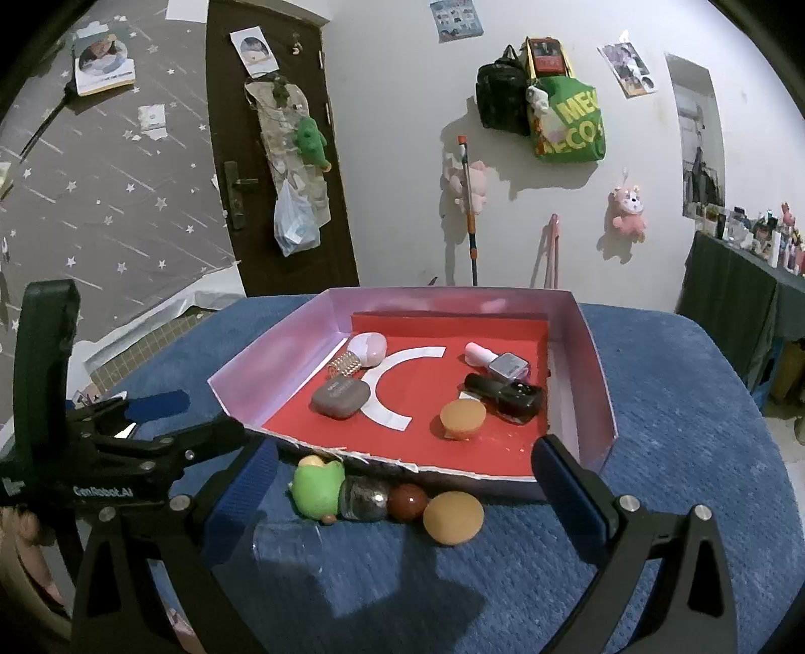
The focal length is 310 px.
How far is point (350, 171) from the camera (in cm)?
142.0
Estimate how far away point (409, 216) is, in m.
1.46
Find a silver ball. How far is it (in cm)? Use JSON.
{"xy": [364, 498], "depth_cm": 18.4}
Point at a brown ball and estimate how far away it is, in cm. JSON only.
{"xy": [409, 502], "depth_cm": 18.0}
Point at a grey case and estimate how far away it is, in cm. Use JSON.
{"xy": [338, 398], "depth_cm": 28.3}
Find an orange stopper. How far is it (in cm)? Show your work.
Position in the image: (462, 419)
Opposite edges: (439, 419), (485, 419)
Apparent size = 485 − 439 = 46 px
Actual size ≈ 3.7 cm
Depth = focal length × actual size ÷ apparent size = 310 × 3.7 ÷ 46 = 24.9 cm
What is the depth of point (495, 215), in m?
1.30
